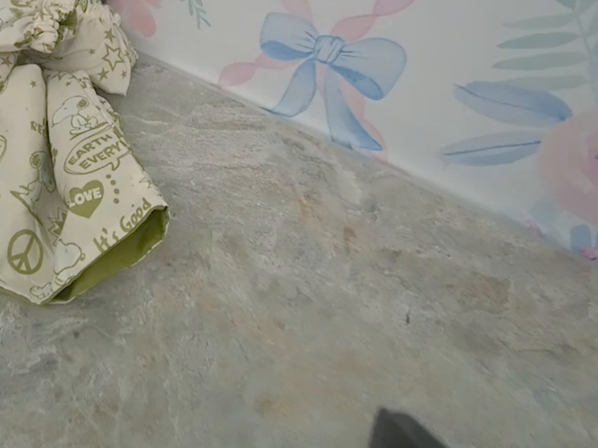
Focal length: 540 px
As for pixel (x=378, y=238) and pixel (x=182, y=250), the farther away is pixel (x=378, y=238).
The distance from the camera to pixel (x=320, y=142) is 59.1 cm.
The camera's distance to pixel (x=25, y=352) comes out to 34.3 cm.
The 3D distance between pixel (x=162, y=346) and pixel (x=182, y=250) comes to 8.4 cm.
The camera sees pixel (x=162, y=346) at a depth of 38.6 cm.
